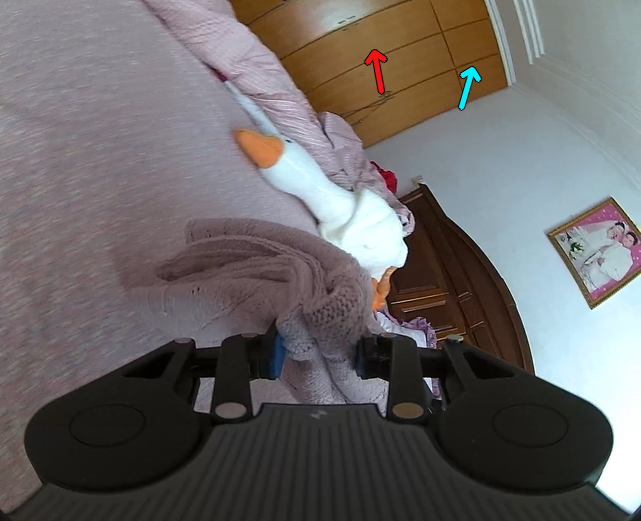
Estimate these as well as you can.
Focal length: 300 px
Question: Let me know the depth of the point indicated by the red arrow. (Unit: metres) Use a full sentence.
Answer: In this image, the depth of the point indicated by the red arrow is roughly 2.2 m.

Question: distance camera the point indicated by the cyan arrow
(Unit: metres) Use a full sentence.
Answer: From the lens, the point indicated by the cyan arrow is about 2.3 m away.

